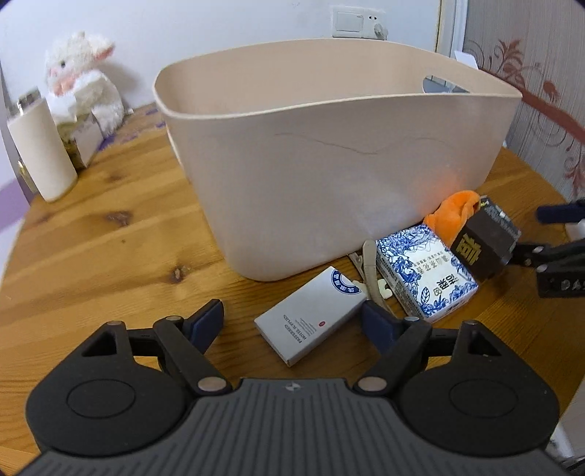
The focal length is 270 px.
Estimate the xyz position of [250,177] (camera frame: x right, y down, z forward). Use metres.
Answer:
(-0.017, -0.025, 0.106)

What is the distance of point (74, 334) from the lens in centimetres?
14.8

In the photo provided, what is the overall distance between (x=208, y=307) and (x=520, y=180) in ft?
1.27

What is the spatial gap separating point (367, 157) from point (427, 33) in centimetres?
86.2

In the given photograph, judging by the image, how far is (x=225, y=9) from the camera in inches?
16.09

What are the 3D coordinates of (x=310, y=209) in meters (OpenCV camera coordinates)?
(0.008, -0.015, 0.132)

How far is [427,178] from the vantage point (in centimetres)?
15.6

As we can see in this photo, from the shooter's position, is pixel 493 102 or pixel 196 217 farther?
pixel 196 217

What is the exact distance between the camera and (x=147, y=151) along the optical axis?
321 millimetres

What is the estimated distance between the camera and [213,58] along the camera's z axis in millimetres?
214

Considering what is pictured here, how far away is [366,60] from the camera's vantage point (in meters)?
0.28

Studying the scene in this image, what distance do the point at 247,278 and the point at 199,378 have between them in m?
0.12

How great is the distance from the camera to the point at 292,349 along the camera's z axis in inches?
5.27

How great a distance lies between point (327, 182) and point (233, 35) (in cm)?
55.5

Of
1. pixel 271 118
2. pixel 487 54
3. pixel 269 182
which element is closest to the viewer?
pixel 271 118

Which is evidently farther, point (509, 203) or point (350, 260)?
point (509, 203)

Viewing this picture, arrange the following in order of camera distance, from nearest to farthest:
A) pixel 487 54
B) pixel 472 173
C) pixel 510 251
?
1. pixel 510 251
2. pixel 472 173
3. pixel 487 54

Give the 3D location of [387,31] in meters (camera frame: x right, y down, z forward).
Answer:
(0.259, -0.574, 0.562)

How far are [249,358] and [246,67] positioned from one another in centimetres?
26.1

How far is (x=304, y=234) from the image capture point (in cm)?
14.6

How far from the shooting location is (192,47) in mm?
443

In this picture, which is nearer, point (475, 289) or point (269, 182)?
point (269, 182)

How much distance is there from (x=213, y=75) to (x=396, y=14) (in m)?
0.66
